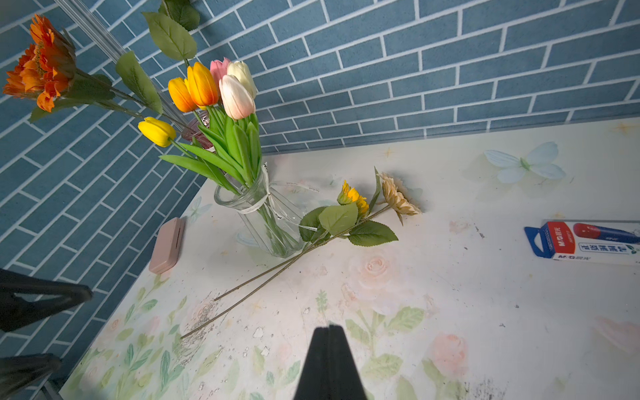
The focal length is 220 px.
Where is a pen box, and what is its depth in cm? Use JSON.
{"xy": [588, 242], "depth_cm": 29.4}
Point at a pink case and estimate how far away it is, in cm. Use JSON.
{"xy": [166, 246], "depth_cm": 63.2}
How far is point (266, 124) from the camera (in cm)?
68.5
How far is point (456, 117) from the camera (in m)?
0.492
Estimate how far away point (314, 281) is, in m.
0.430
